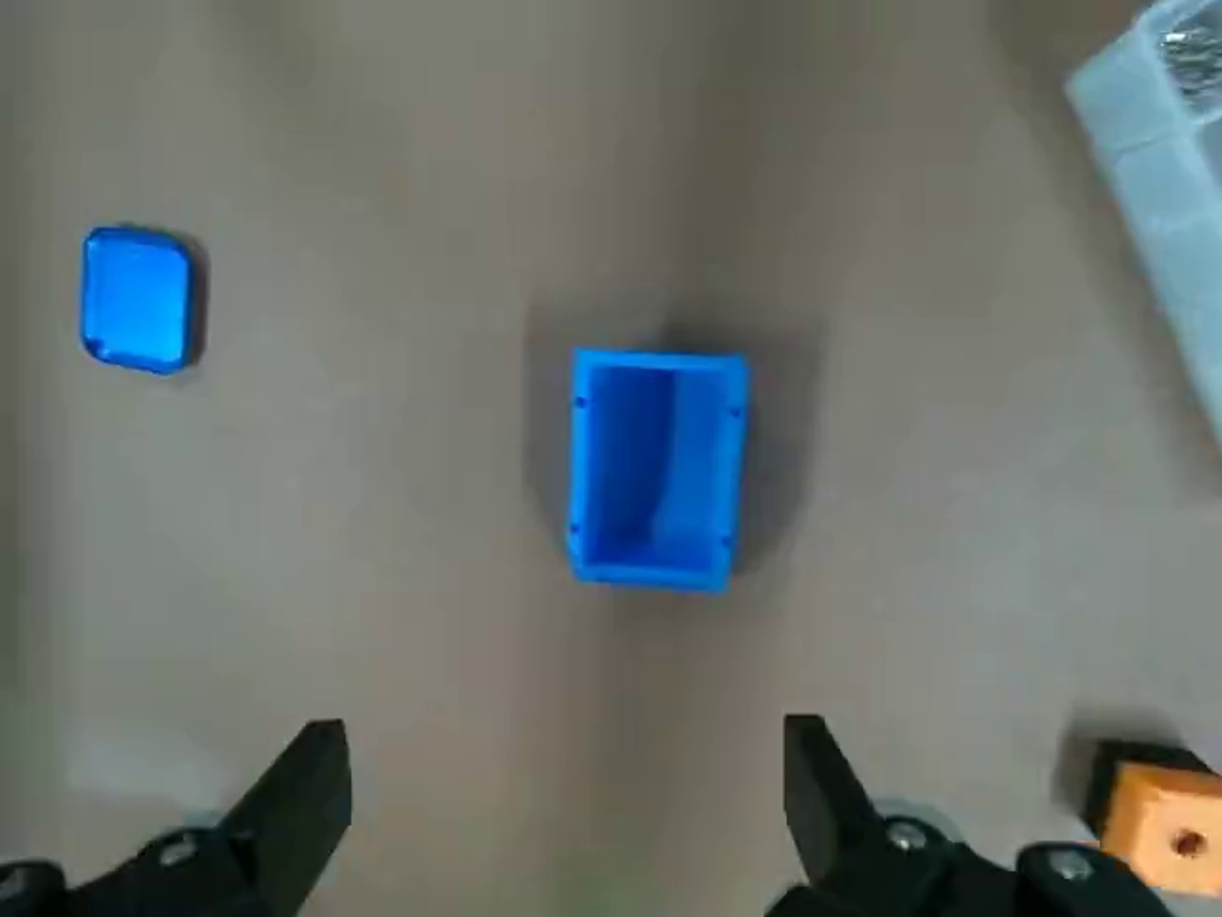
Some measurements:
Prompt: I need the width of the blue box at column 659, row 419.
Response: 114 millimetres.

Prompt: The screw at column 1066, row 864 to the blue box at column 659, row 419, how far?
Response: 485 millimetres.

